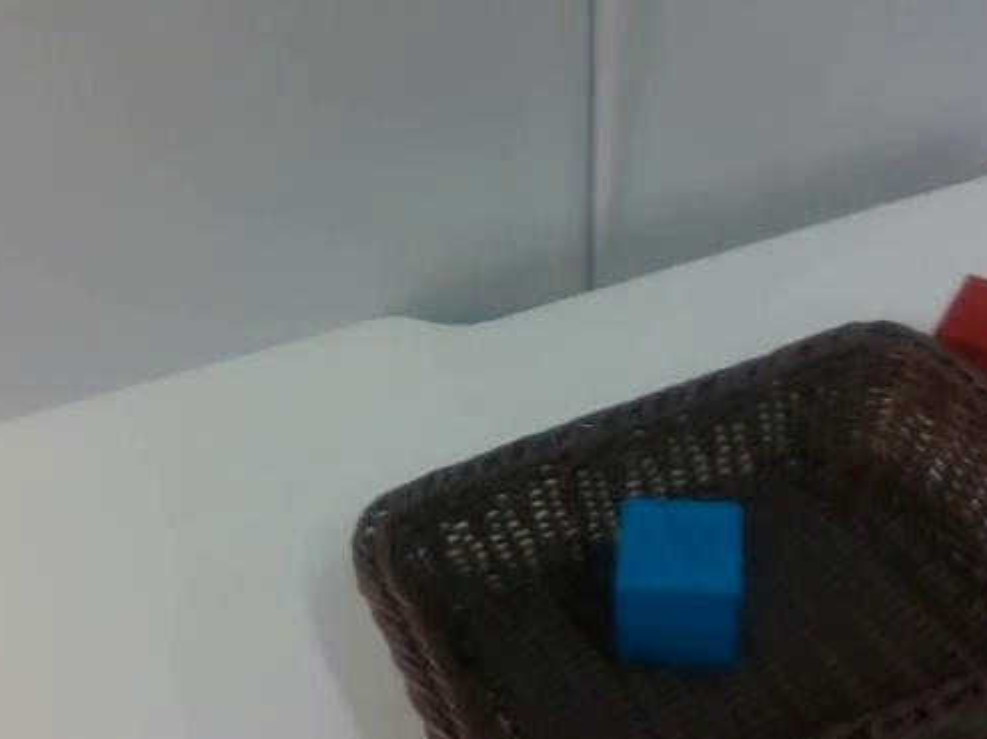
### Because of the blue cube at (677, 581), which side of the frame is the safe lane, left or right?
Left.

### The blue cube at (677, 581) would vanish from the frame earliest under a pan in which direction, left or right?
Left.

